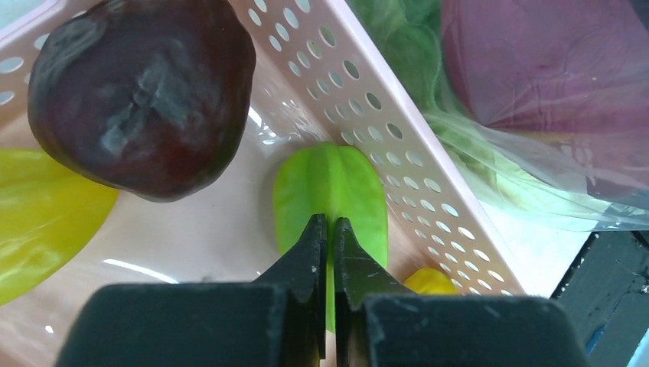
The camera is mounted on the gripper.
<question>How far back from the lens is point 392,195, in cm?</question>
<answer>~19.1 centimeters</answer>
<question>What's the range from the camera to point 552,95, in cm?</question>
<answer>~9.5 centimeters</answer>
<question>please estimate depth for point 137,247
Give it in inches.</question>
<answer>~6.7 inches</answer>
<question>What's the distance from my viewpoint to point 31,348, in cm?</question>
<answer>~16.0 centimeters</answer>
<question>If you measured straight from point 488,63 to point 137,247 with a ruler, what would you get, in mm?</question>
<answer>~178 millimeters</answer>
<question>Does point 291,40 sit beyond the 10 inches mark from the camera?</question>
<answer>no</answer>
